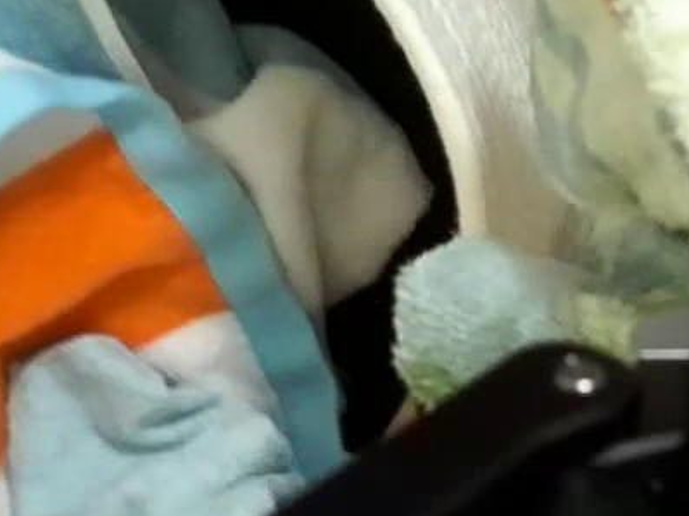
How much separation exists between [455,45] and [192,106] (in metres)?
0.147

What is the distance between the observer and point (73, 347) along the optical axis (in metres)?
0.462

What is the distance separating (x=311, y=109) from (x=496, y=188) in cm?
14.8

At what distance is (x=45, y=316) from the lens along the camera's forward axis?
1.475 feet

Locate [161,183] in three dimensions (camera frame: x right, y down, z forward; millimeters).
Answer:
(-60, -26, 449)

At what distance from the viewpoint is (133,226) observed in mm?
452

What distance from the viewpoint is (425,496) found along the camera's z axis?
0.104 m

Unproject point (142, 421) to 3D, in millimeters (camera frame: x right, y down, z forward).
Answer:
(-67, 56, 463)

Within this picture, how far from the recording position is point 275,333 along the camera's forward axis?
1.597 feet

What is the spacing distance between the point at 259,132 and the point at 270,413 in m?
0.106

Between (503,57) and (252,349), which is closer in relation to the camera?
(503,57)

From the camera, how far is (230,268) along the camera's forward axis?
0.472 metres

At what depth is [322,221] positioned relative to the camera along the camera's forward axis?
0.486 meters

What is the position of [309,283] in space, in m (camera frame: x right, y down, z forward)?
(-0.012, 0.009, 0.487)

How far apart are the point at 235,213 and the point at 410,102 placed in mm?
90

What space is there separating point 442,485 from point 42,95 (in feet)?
1.092

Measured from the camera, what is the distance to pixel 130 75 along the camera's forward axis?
1.450 ft

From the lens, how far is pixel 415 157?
0.506 metres
